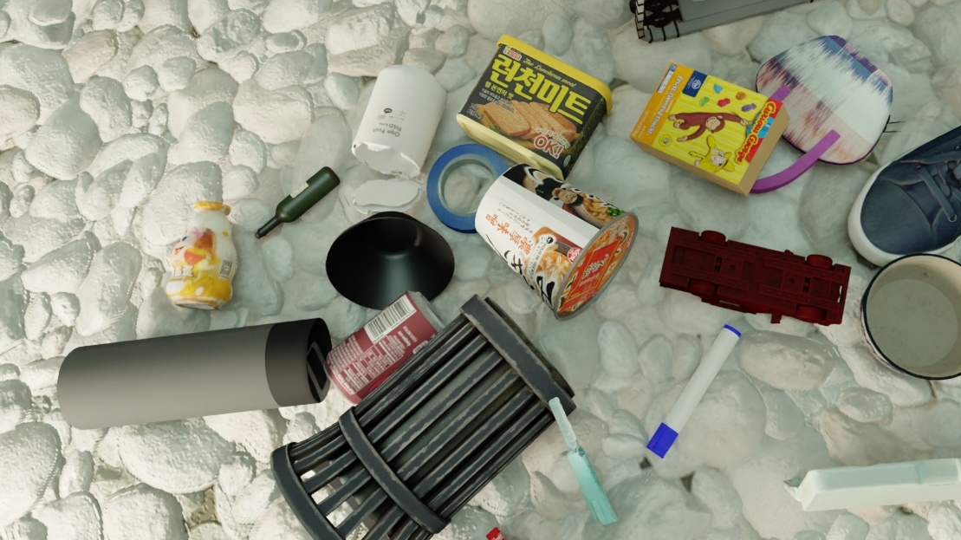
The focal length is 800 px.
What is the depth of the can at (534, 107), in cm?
82.5
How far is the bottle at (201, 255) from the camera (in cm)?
81.8
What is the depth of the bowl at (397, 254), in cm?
79.5
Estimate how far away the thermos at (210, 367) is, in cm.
77.6
